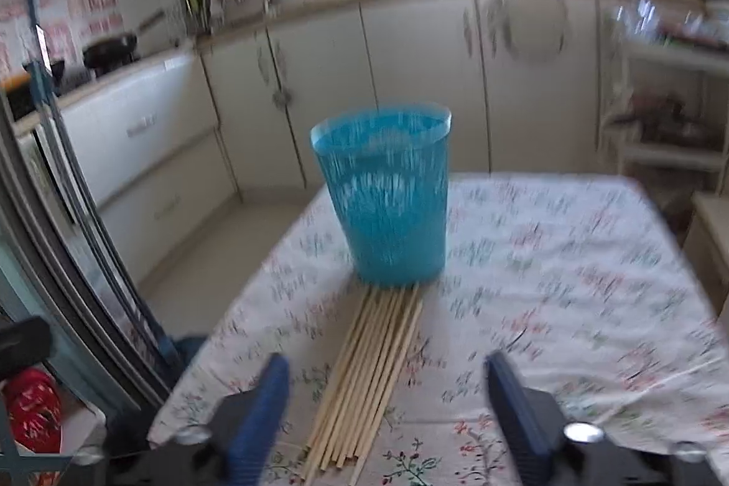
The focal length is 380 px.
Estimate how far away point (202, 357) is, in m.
0.317
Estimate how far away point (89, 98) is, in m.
0.828
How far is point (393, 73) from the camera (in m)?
1.119
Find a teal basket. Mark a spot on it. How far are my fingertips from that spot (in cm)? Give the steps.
Where the fingertips would meet: pixel (391, 370), depth ≈ 12.9 cm
Teal basket: pixel (382, 161), depth ≈ 30.1 cm
Forward = object depth - fingertip depth = 30.1 - 12.9 = 17.2 cm
Right of the fingertips ≈ -0.6 cm
Down from the fingertips ≈ -12.0 cm
Distance = √(forward² + right² + down²) = √(17.2² + (-0.6)² + (-12.0)²) = 21.0 cm
